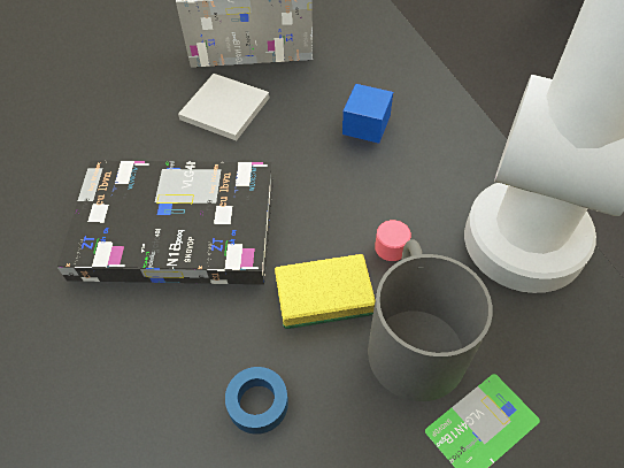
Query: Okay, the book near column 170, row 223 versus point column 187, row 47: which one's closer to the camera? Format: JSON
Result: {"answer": "book near column 170, row 223"}
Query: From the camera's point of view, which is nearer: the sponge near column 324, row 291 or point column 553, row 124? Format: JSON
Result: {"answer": "point column 553, row 124"}
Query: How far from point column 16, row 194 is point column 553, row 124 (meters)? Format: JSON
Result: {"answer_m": 0.555}
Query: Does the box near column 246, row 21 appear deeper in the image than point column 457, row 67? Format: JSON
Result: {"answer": false}
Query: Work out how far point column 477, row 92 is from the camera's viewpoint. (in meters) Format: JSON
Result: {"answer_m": 1.989}
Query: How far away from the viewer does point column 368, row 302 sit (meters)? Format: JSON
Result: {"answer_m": 0.548}
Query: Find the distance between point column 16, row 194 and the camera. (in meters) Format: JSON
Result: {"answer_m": 0.657}
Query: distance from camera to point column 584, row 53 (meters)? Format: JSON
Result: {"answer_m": 0.405}
